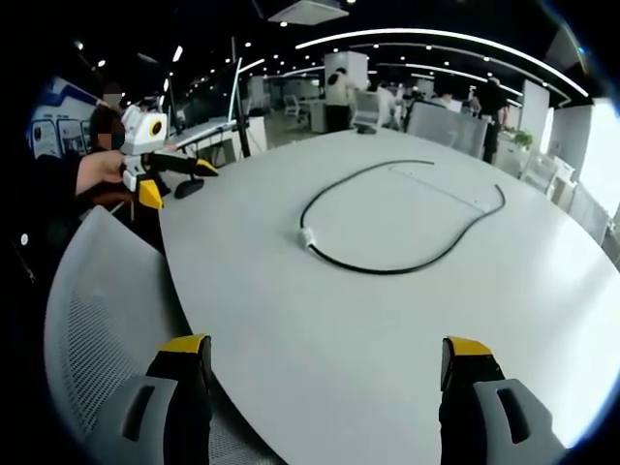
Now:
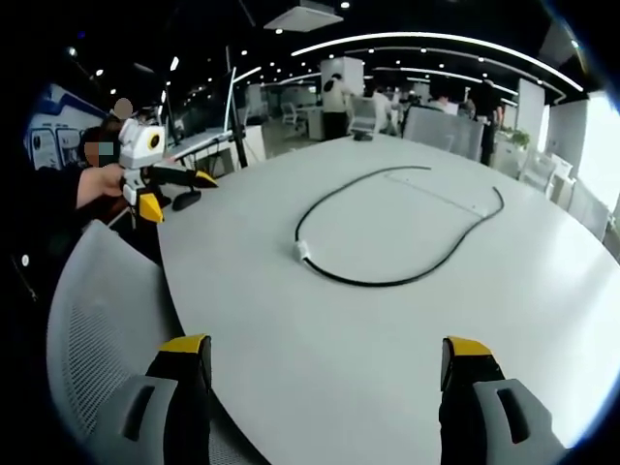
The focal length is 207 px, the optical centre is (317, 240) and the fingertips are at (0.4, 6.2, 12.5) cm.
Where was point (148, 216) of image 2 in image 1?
[148, 202]
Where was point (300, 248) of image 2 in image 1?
[305, 235]
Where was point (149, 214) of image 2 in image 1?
[149, 200]
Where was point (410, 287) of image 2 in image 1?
[413, 277]
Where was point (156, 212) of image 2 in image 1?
[155, 199]
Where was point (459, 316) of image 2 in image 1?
[460, 309]
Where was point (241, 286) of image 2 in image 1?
[245, 273]
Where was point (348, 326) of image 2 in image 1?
[353, 314]
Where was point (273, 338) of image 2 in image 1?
[277, 325]
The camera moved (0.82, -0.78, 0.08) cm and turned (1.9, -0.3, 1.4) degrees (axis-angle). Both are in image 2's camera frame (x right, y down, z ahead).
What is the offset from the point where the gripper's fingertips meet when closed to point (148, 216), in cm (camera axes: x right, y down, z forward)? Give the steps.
In image 1: (148, 202)
Lens distortion: too large to triangulate
Estimated depth: about 18.4 cm
Right of the camera: about -20.2 cm
Down from the camera: about -2.9 cm
From the fingertips = (right, down, depth) - fingertips = (-20.2, -2.9, 18.4) - (0.4, 6.2, 12.5) = (-20.6, -9.1, 5.9) cm
Between the fingers? no
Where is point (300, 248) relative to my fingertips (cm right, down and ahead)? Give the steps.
In image 1: (305, 235)
Lens distortion: small
Corrected for the turn = (305, 235) rotated by (-1.9, 0.3, -1.4) degrees = (306, 242)
Disparity in x = 306 - 300 = 6 px, too small to triangulate
Estimated depth: about 31.0 cm
Right of the camera = (x - centre x) * depth / focal length = (300 - 317) * 31.0 / 207 = -2.5 cm
Down from the camera = (y - centre y) * depth / focal length = (248 - 240) * 31.0 / 207 = 1.2 cm
From the fingertips = (right, down, depth) - fingertips = (-2.5, 1.2, 31.0) - (0.4, 6.2, 12.5) = (-2.9, -5.0, 18.5) cm
Between the fingers? no
